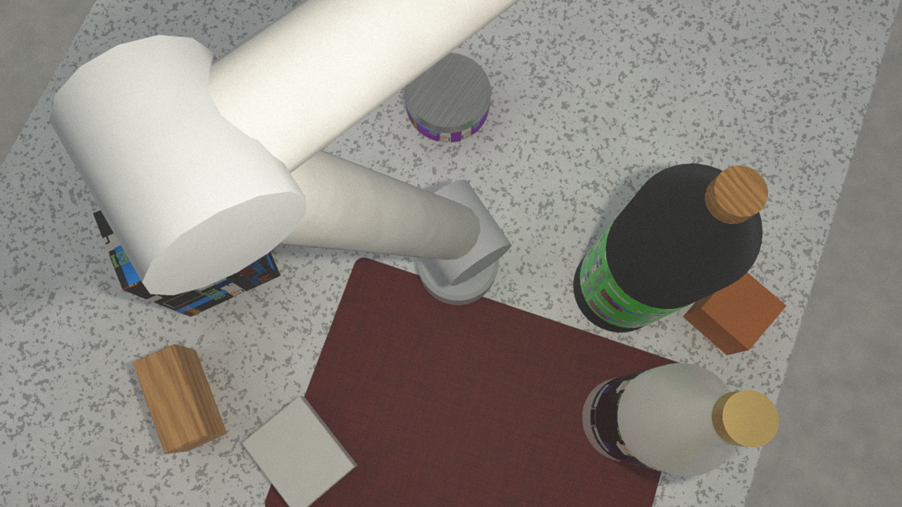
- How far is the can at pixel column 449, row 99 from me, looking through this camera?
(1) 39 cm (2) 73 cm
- 2
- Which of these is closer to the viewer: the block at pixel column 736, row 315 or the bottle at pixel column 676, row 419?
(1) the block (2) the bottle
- 2
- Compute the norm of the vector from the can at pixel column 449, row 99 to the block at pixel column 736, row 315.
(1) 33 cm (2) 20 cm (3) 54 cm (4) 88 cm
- 1
